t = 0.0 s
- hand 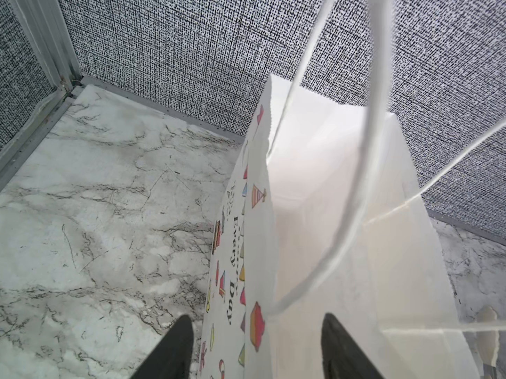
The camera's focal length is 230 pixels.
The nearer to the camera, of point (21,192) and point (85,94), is point (21,192).
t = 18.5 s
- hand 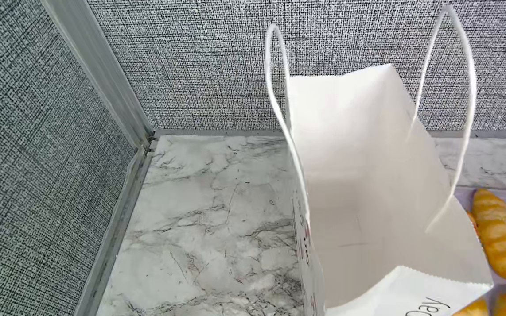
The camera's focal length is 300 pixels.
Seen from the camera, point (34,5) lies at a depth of 45.6cm.
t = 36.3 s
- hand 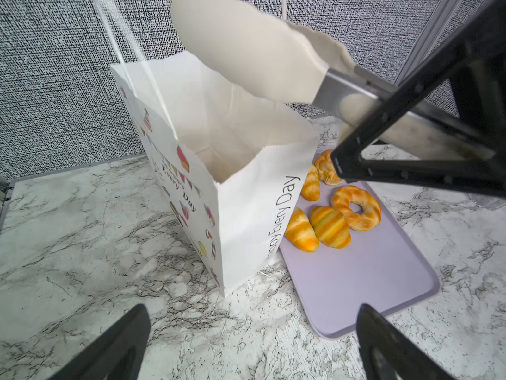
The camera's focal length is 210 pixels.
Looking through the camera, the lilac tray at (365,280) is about 39.1cm away.
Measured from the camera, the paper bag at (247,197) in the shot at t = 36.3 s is 19.0cm away.
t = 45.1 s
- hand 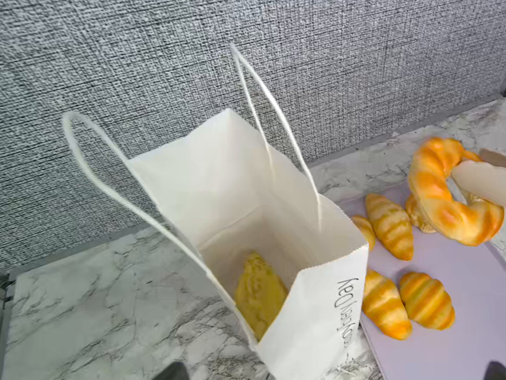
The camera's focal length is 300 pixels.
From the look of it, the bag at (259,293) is 43.6cm from the camera.
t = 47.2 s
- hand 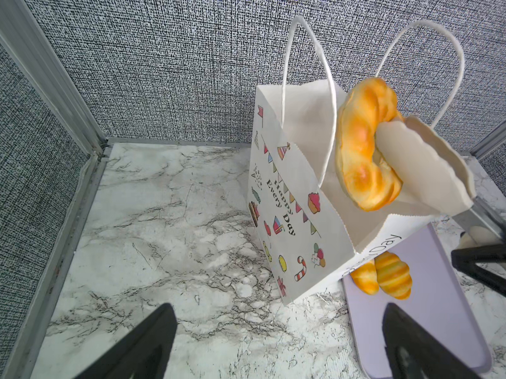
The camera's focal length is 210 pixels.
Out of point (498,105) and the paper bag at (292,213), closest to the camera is the paper bag at (292,213).
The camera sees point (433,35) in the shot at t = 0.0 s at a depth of 32.1cm.
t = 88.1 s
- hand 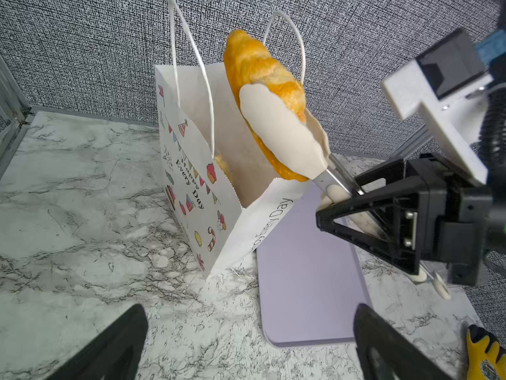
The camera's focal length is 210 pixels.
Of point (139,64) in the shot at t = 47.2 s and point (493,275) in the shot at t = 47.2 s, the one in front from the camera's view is point (493,275) in the shot at t = 47.2 s.
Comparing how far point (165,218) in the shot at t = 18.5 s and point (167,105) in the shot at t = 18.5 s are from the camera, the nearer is point (165,218) in the shot at t = 18.5 s.
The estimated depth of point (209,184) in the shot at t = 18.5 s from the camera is 56.7cm.
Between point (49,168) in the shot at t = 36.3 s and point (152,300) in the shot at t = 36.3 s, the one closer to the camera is point (152,300) in the shot at t = 36.3 s.
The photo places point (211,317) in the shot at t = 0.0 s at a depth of 24.8cm.
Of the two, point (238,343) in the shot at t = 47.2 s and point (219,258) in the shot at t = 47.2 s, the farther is point (219,258) in the shot at t = 47.2 s.
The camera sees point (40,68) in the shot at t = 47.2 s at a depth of 42.6cm.
